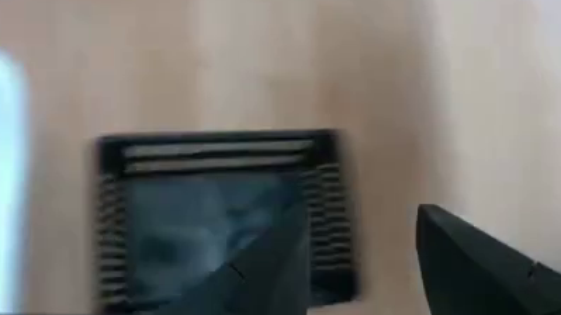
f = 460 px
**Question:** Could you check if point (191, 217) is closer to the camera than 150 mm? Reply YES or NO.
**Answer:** NO

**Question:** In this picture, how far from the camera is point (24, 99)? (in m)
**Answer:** approximately 0.31 m

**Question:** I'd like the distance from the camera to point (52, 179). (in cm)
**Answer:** approximately 30 cm

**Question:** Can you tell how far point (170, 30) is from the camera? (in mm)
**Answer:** approximately 347 mm

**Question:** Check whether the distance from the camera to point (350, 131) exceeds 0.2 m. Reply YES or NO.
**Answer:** YES

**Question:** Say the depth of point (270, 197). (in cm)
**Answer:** approximately 34 cm

